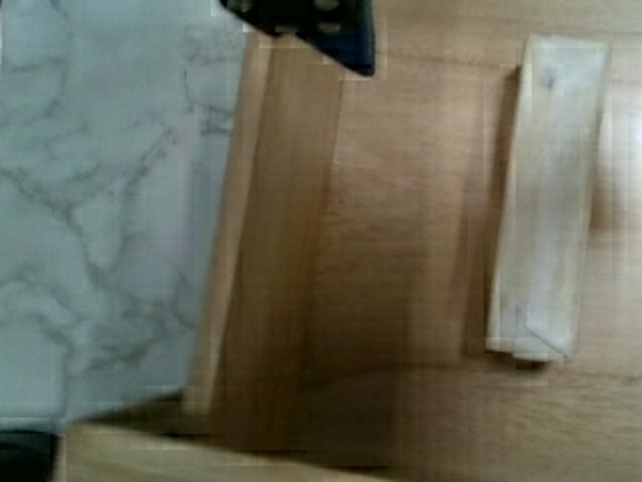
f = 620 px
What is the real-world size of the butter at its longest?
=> Approximately 0.119 metres.
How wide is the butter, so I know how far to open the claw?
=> Roughly 0.030 metres.
